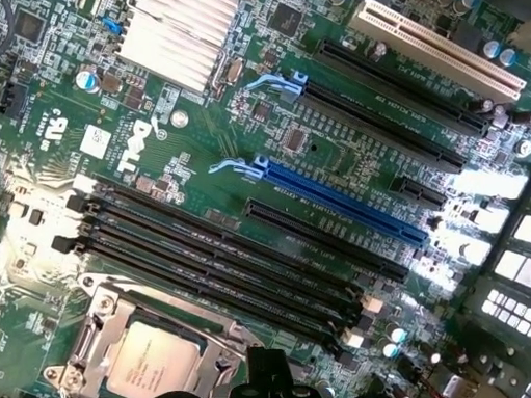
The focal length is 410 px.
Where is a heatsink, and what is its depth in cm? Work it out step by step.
Location: (173, 32)
Edges: (134, 10), (223, 46)
Apparent size = √((223 − 134)² + (46 − 10)²) = 96 px
Actual size ≈ 4.1 cm
Depth = focal length × actual size ÷ apparent size = 410 × 4.1 ÷ 96 = 17.5 cm
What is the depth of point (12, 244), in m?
0.20
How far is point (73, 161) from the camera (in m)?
0.20
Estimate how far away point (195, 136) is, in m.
0.20
